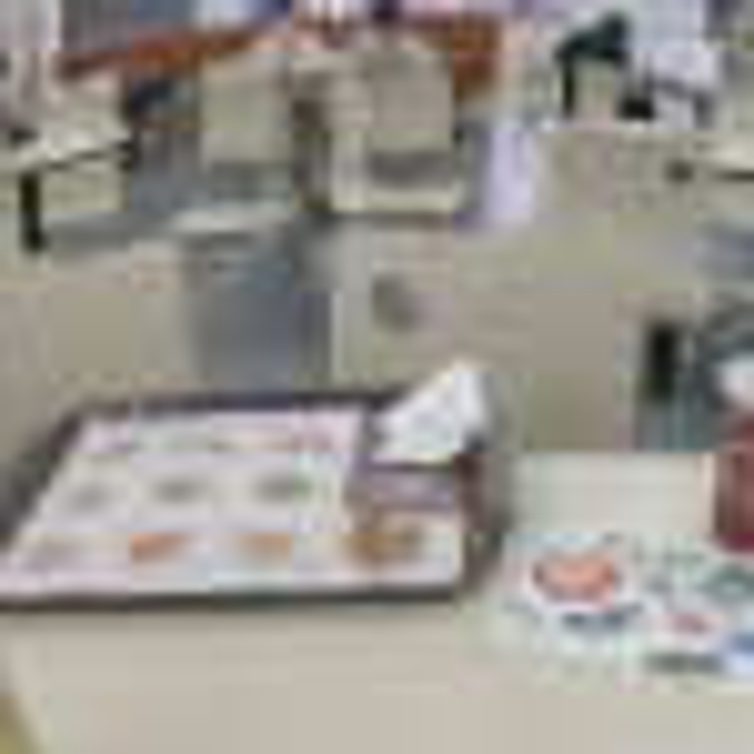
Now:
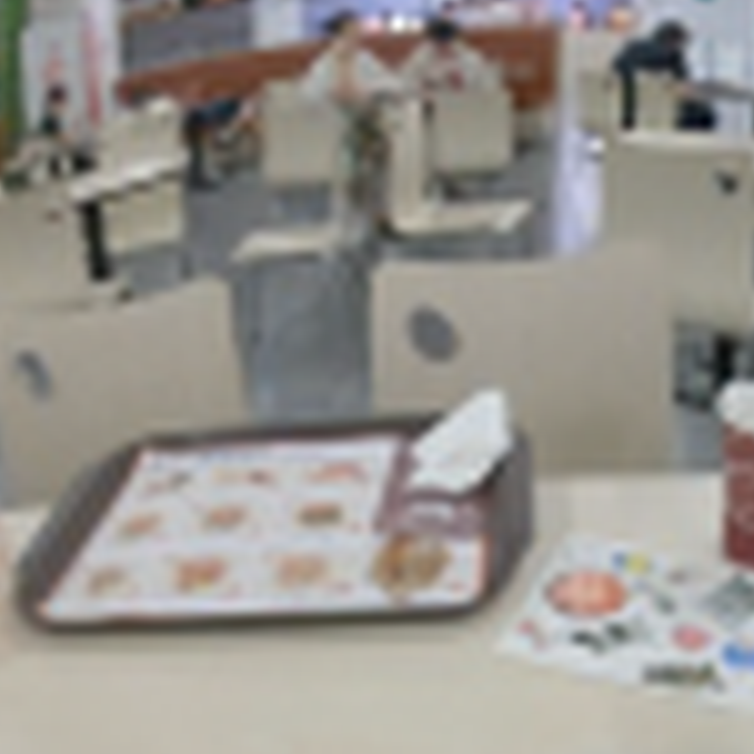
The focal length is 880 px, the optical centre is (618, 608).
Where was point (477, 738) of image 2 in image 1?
[474, 729]
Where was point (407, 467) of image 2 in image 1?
[376, 439]
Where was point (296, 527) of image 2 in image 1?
[259, 500]
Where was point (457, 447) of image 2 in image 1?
[430, 418]
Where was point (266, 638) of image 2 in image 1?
[231, 618]
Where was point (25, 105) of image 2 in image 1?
out of view
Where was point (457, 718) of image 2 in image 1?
[449, 707]
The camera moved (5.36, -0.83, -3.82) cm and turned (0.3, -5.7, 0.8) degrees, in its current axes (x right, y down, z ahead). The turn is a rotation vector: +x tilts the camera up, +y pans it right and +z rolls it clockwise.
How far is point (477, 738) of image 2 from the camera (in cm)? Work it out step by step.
In image 1: (474, 729)
Lens distortion: small
Corrected for the turn = (474, 729) rotated by (-0.3, 5.7, -0.8) degrees = (564, 734)
Disparity in x = 564 - 477 = 87 px
Pixels from centre = 564 - 618 = -54 px
Depth = (focal length · move right - pixels from centre · move ahead) / disparity = (880 · 5.36 - (-54) · (-3.82)) / 87 = (4716.8 - 206.28) / 87 = 4510.52 / 87 = 51.8 cm
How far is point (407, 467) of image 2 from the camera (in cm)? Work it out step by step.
In image 1: (376, 439)
Lens distortion: too large to triangulate
Depth ≈ 75.4 cm
